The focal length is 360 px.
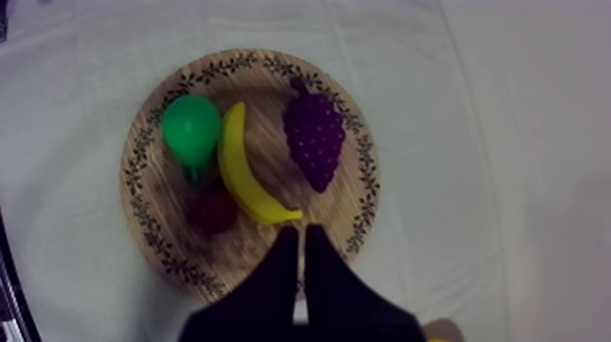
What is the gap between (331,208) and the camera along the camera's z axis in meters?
0.423

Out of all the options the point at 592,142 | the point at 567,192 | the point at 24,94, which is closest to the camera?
the point at 24,94

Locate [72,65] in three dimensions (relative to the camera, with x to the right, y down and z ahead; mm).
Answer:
(-288, -127, 332)

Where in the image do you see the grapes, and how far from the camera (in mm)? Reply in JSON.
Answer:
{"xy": [315, 136], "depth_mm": 378}

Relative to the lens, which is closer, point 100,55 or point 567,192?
point 100,55

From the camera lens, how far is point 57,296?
12.50 inches

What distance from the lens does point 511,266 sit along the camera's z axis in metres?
0.513

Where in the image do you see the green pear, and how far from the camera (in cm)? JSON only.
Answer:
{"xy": [191, 126], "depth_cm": 32.9}

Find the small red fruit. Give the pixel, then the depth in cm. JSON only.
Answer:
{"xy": [213, 206], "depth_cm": 34.6}

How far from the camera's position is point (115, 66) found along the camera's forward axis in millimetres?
350

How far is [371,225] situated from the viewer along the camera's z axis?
0.431 metres

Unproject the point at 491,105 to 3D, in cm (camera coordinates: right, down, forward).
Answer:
(27.1, -10.2, 49.0)

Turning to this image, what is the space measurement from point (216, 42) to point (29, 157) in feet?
0.880

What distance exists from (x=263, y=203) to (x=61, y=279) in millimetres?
264

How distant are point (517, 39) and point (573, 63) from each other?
9.2 cm

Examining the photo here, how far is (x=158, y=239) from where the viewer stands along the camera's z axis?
35.6 cm

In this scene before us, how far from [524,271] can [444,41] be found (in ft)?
1.291

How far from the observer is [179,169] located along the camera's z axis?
373 millimetres

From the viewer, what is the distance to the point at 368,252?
44.1cm

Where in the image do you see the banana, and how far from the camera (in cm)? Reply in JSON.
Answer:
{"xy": [236, 173], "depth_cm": 36.3}

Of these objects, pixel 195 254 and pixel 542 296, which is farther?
pixel 542 296
